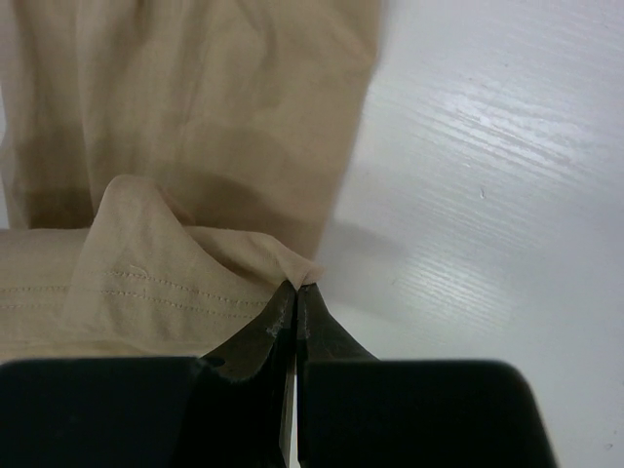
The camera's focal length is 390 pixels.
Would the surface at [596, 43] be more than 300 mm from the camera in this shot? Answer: No.
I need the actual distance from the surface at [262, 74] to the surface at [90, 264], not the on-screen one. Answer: 116 mm.
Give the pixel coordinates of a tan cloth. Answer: [186, 146]
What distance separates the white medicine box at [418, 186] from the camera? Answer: I can't spot any white medicine box.
